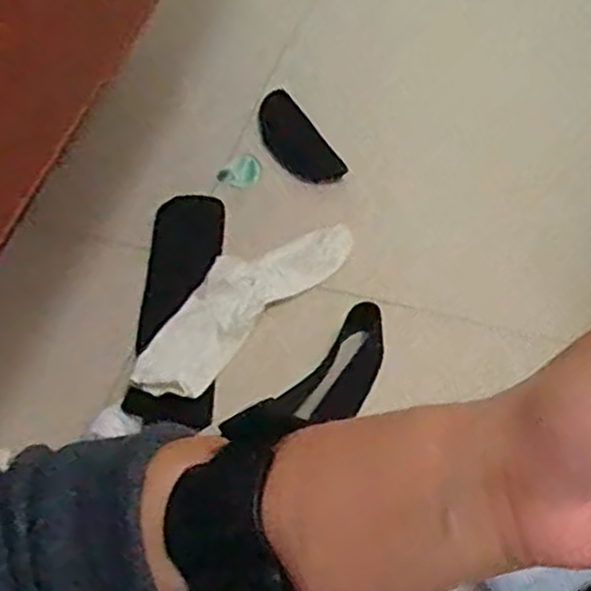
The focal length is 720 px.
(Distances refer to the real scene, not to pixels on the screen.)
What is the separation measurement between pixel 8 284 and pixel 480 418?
0.810 metres

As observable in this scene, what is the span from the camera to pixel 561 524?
0.177 metres

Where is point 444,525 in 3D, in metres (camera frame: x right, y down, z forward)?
(0.043, 0.067, 0.196)

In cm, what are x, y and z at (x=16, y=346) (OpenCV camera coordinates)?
(-31.5, 7.1, 92.9)

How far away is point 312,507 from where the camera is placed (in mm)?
216

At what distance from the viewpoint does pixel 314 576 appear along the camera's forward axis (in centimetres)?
21.6

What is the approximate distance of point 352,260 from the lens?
821 millimetres

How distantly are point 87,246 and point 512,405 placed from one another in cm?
78.3

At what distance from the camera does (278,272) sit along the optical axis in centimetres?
83.3

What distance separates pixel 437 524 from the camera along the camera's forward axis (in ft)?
0.646

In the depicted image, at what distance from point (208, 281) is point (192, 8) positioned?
1.674 feet

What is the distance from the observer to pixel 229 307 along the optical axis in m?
0.806

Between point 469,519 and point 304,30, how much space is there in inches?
39.03

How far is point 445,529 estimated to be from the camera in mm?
196

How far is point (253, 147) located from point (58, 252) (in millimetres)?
261

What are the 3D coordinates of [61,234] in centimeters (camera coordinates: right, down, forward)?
(-25.3, -5.8, 91.1)

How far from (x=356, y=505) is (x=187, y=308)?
1.993ft

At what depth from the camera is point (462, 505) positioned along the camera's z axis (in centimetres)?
19.3
